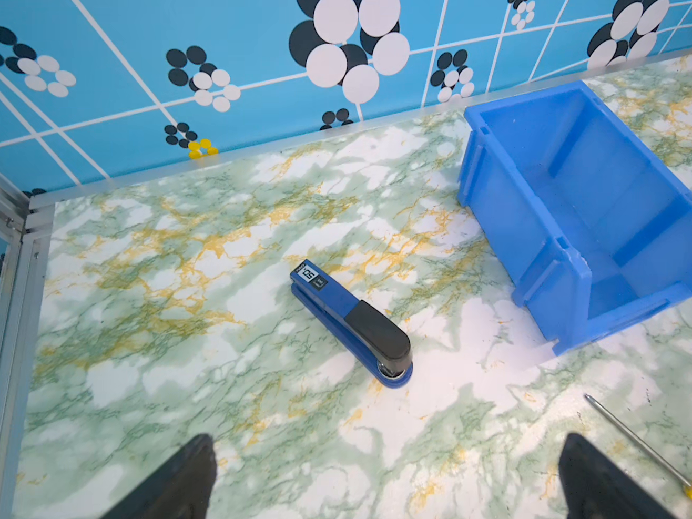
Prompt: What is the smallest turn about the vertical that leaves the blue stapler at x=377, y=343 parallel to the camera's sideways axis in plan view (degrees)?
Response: 43

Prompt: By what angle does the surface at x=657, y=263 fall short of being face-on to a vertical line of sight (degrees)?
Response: 89

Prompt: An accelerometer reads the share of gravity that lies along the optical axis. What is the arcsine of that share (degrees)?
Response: 60

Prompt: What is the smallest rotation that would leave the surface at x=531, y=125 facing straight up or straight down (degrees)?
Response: 87

